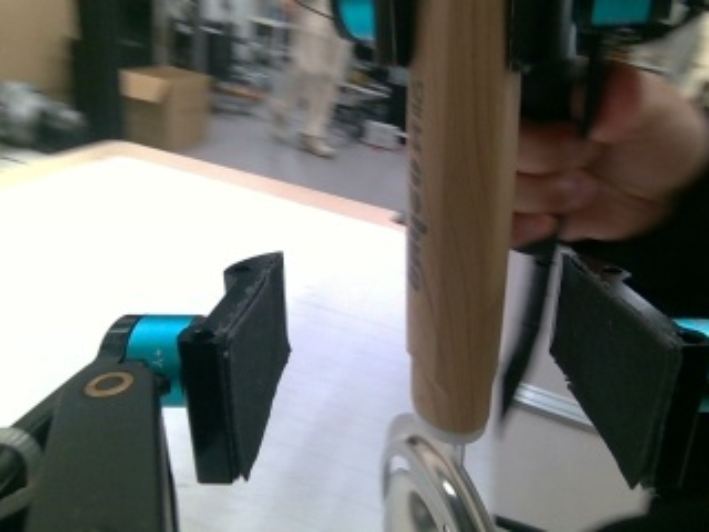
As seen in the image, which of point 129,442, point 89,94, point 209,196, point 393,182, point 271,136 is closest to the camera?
point 129,442

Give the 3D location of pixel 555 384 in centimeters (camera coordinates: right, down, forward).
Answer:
(15.2, 9.0, 35.7)

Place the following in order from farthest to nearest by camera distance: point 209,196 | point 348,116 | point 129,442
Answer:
1. point 348,116
2. point 209,196
3. point 129,442

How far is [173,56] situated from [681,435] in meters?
3.793

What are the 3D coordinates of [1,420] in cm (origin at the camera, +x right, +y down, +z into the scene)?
(-18.6, 8.1, 26.0)

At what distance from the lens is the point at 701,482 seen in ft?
0.231

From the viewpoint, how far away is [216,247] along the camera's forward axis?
459 mm

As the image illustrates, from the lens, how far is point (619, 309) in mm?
79

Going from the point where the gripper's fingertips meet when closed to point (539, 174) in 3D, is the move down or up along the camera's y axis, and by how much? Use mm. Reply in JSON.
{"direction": "up", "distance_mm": 40}

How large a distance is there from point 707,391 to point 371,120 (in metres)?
3.487

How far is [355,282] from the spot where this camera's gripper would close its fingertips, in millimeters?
330

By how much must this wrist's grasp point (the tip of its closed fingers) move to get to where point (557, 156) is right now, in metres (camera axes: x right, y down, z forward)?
(0.054, -0.045, 0.047)

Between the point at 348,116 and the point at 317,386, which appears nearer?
the point at 317,386

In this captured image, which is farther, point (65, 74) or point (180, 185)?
point (65, 74)

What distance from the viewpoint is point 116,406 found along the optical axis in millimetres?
65

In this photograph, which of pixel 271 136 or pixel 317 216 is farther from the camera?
pixel 271 136

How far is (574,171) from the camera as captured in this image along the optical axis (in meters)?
0.171

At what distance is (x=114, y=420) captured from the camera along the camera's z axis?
62 mm

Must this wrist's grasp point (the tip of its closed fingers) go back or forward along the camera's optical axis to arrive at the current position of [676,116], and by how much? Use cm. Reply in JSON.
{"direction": "forward", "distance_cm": 5.7}

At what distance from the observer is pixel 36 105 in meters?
2.185

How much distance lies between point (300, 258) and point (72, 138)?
214.3 centimetres

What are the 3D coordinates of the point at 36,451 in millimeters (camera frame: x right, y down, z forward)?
(-44, 26, 68)

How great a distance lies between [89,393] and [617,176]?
192mm

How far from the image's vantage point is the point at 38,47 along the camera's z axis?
263.5 cm

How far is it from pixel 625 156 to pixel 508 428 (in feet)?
0.653

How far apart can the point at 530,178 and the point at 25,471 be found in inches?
6.33

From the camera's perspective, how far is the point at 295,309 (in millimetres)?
390
